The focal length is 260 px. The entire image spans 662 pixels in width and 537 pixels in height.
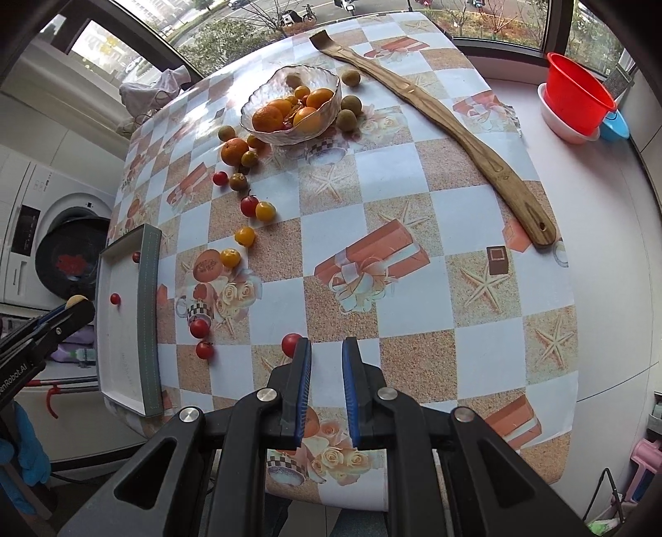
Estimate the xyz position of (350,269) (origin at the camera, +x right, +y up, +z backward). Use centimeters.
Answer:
(2.4, 1.2, -23.0)

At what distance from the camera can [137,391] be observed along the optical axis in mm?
311

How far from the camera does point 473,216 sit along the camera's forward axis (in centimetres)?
19.8

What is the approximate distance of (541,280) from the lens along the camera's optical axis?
0.166 m

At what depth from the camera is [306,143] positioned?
0.891 feet

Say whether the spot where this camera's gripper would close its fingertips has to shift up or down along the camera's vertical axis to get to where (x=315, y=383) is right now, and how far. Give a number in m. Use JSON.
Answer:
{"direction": "down", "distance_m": 0.059}

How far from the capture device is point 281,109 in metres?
0.256

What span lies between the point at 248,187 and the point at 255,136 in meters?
0.070

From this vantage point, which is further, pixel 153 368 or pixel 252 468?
pixel 153 368

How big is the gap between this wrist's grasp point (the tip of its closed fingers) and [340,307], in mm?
101

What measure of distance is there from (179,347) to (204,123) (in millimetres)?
383

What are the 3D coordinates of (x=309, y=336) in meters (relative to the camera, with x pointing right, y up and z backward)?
(-0.014, -0.050, -0.234)

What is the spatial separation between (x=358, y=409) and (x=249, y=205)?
24.6 centimetres

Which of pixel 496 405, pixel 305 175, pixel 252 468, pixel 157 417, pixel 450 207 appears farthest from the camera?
pixel 157 417

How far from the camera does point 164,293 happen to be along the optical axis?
1.039 ft

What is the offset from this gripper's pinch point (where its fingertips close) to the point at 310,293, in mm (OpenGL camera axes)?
(-15, 26, -111)

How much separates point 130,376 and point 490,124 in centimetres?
63.1

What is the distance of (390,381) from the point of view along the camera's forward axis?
7.99 inches

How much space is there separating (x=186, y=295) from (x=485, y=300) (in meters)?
0.336

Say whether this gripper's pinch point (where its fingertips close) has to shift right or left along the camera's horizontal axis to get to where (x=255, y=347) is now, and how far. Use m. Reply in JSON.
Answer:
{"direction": "left", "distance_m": 0.073}

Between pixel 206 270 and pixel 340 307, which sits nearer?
pixel 340 307

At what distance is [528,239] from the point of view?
0.174 metres

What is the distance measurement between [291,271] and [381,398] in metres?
0.189

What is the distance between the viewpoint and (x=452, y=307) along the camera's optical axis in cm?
19.5

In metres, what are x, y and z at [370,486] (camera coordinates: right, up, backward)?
(0.044, -0.195, -0.182)

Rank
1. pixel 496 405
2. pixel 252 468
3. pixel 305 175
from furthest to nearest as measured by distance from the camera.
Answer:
pixel 305 175
pixel 496 405
pixel 252 468

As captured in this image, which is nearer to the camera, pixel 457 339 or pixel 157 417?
pixel 457 339
